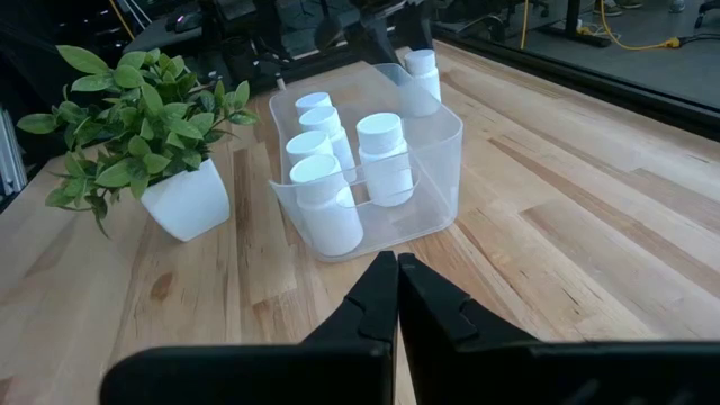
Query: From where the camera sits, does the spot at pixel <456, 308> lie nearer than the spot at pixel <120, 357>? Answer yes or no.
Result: yes
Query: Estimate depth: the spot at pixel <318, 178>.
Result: around 245 mm
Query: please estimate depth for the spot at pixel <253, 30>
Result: around 632 mm
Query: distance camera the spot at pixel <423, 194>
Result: around 263 mm
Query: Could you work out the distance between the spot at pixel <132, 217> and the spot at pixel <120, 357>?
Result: around 201 mm
